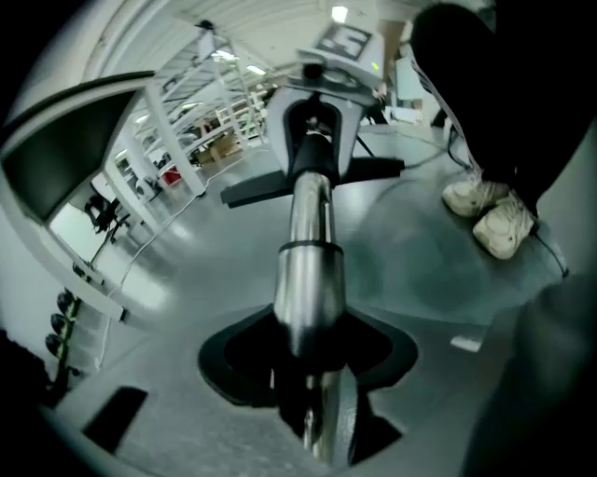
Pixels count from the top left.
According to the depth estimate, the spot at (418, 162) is 396 millimeters from the camera.
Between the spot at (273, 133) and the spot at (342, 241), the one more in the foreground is the spot at (273, 133).
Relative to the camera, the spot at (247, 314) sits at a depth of 194 millimeters.
